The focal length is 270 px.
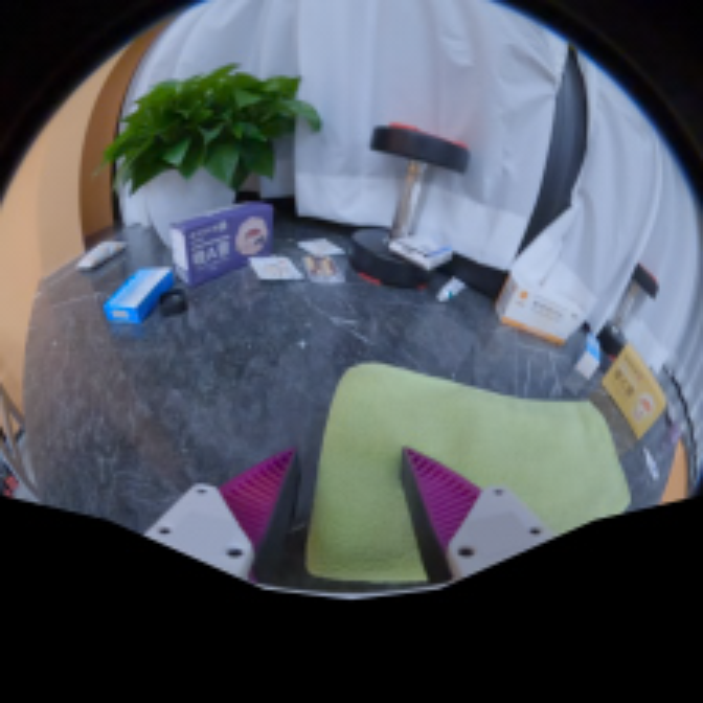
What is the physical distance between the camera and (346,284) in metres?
0.422

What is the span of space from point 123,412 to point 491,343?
473 mm

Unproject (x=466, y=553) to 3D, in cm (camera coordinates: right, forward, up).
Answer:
(3.7, 6.4, -6.6)

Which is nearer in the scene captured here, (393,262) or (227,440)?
(227,440)

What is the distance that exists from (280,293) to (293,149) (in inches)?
13.76

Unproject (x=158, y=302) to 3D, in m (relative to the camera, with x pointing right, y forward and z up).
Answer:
(-0.274, 0.314, 0.068)

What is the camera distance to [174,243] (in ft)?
1.073

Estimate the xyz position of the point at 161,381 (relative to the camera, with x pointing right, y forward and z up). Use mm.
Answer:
(-194, 230, -32)

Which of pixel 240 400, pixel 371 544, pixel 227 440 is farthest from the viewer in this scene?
pixel 240 400

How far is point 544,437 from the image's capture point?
0.767ft

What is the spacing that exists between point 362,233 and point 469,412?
0.369 metres

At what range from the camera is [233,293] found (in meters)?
0.360

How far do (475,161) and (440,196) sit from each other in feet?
0.340

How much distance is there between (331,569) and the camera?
0.132m

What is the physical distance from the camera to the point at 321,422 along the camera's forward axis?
0.779ft

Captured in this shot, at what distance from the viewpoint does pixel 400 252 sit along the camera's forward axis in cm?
39.1

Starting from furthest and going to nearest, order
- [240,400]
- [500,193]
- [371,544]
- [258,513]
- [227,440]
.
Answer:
1. [500,193]
2. [240,400]
3. [227,440]
4. [371,544]
5. [258,513]

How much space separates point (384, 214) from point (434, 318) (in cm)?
26.9

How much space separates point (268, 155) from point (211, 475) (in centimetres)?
51.7

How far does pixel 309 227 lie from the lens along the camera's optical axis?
23.52 inches

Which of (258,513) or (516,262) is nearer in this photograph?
(258,513)

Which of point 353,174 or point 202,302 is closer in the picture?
point 202,302

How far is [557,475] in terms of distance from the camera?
0.199m
